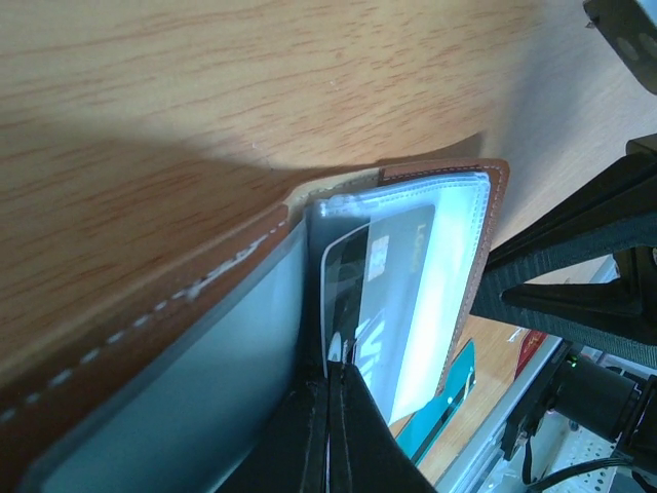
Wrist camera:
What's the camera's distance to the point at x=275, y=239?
Roughly 8.5 cm
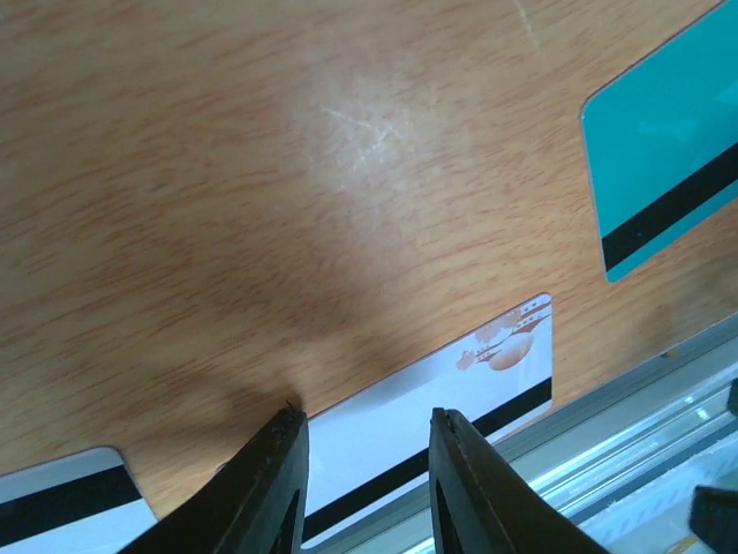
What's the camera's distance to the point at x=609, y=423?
Roughly 17.6 cm
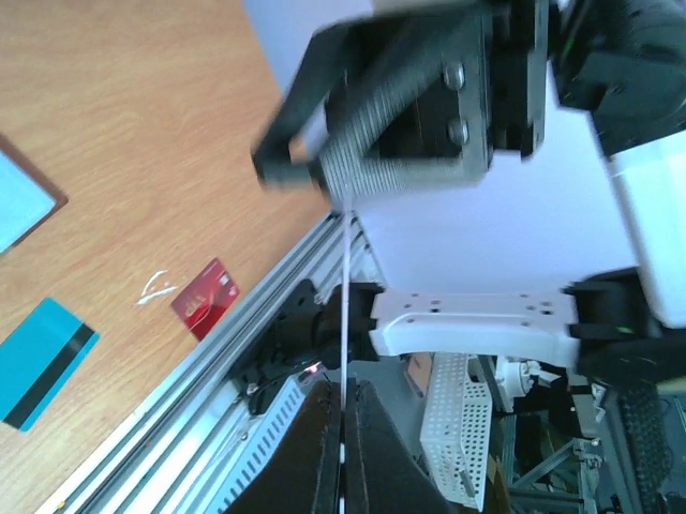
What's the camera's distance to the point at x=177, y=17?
Roughly 49.7 cm
